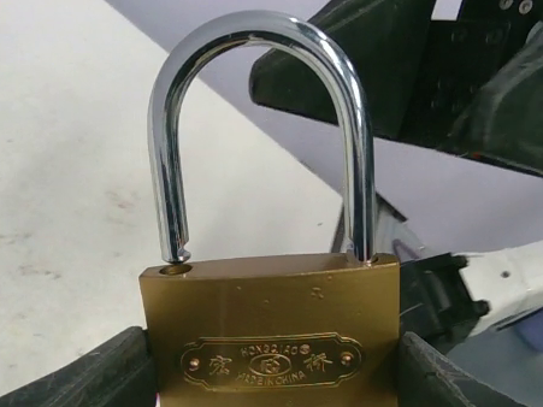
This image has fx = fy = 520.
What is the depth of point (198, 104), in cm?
61.6
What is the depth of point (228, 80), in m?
0.68
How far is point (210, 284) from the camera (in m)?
0.13
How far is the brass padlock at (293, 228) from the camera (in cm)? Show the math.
Real size: about 5.5 cm
Endpoints: (160, 228), (373, 228)
Apparent size = 373 - 160 = 213 px
Distance from the camera = focal length * real size / apparent size = 520 * 5.5 / 213 = 13.4 cm
